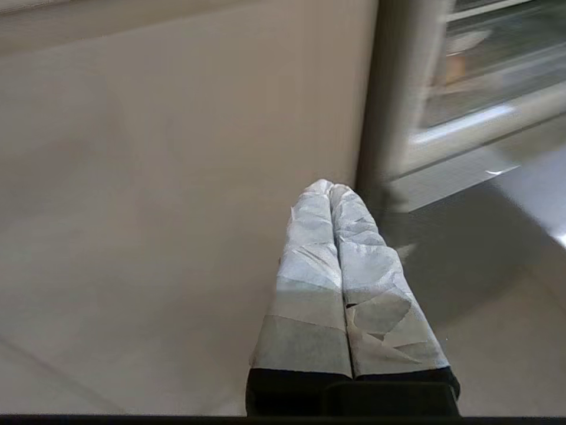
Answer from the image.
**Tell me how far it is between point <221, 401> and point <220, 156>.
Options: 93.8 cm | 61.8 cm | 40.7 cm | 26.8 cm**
93.8 cm

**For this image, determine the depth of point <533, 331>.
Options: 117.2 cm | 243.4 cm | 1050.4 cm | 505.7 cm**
117.2 cm

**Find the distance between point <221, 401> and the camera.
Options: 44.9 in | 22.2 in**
44.9 in

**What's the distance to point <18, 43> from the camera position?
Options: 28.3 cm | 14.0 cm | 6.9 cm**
28.3 cm

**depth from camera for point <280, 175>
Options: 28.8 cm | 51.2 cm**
51.2 cm

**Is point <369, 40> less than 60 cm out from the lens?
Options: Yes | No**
Yes

